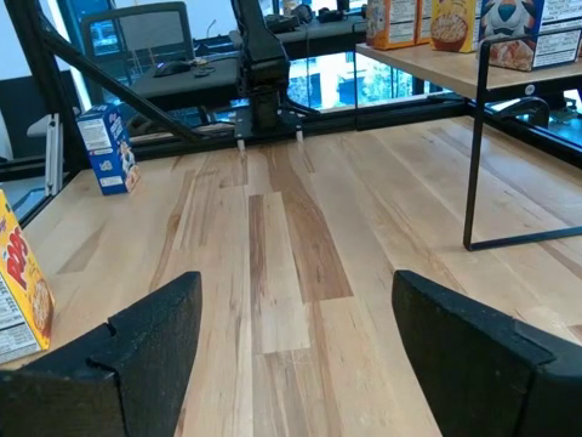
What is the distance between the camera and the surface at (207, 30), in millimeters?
3186 millimeters.
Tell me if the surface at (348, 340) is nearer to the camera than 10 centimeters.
No.
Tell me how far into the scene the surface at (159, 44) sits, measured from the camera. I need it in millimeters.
1656 millimeters.
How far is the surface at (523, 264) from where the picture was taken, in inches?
13.9 inches.
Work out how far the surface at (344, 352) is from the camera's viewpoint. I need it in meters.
0.285 meters.
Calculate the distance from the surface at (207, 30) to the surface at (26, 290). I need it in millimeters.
3332 millimeters.
